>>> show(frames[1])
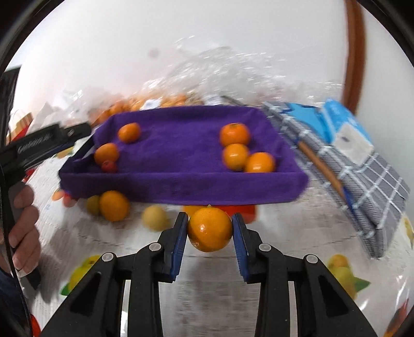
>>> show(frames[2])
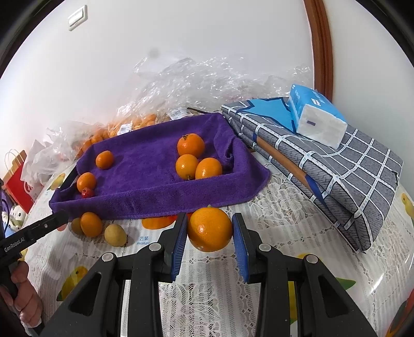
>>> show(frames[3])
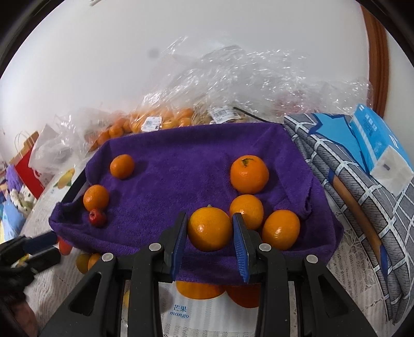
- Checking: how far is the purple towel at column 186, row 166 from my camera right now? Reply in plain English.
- The depth of the purple towel at column 186, row 166 is 22.7 cm.
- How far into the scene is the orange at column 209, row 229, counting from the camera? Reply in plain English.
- The camera is separated from the orange at column 209, row 229 by 10.4 cm.
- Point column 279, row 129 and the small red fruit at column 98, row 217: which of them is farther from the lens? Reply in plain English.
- In terms of distance to the camera, between point column 279, row 129 and the small red fruit at column 98, row 217 the larger belongs to point column 279, row 129.
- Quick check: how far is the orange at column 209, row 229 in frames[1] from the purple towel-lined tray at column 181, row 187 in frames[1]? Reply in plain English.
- The 3D distance between the orange at column 209, row 229 in frames[1] and the purple towel-lined tray at column 181, row 187 in frames[1] comes to 6.6 cm.
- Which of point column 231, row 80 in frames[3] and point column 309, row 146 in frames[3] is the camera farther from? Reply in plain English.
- Of point column 231, row 80 in frames[3] and point column 309, row 146 in frames[3], the more distant from the viewpoint is point column 231, row 80 in frames[3].
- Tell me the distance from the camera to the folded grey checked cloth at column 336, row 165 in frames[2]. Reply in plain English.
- The folded grey checked cloth at column 336, row 165 in frames[2] sits 16.3 cm from the camera.
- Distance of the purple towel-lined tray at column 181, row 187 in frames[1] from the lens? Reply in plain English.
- The scene depth at the purple towel-lined tray at column 181, row 187 in frames[1] is 15.7 cm.
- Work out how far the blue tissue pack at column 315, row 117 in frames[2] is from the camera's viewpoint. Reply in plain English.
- The blue tissue pack at column 315, row 117 in frames[2] has a depth from the camera of 19.2 cm.
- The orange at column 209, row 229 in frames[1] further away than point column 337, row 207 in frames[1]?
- Nope
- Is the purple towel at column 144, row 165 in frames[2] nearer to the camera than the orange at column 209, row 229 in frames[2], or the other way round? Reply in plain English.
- Looking at the orange at column 209, row 229 in frames[2] and the purple towel at column 144, row 165 in frames[2], the camera sits closer to the orange.
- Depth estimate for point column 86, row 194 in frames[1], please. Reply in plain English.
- The range from the camera to point column 86, row 194 in frames[1] is 16.9 cm.
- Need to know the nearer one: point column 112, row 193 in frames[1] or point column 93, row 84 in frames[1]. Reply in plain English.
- Comparing point column 112, row 193 in frames[1] and point column 93, row 84 in frames[1], the smaller distance from the camera belongs to point column 112, row 193 in frames[1].
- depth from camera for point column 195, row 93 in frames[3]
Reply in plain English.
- In camera coordinates, point column 195, row 93 in frames[3] has a depth of 32.5 cm.
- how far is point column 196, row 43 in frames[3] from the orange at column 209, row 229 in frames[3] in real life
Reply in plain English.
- The 3D distance between the orange at column 209, row 229 in frames[3] and point column 196, row 43 in frames[3] comes to 39.9 cm.
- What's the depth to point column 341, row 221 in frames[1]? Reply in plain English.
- Point column 341, row 221 in frames[1] has a depth from the camera of 14.4 cm.
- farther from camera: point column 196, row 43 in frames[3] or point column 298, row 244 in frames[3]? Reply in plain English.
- Between point column 196, row 43 in frames[3] and point column 298, row 244 in frames[3], the greater distance from the camera belongs to point column 196, row 43 in frames[3].
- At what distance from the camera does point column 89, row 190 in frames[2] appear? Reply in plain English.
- The distance from the camera to point column 89, row 190 in frames[2] is 20.6 cm.
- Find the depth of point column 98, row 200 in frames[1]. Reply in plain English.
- The range from the camera to point column 98, row 200 in frames[1] is 15.2 cm.
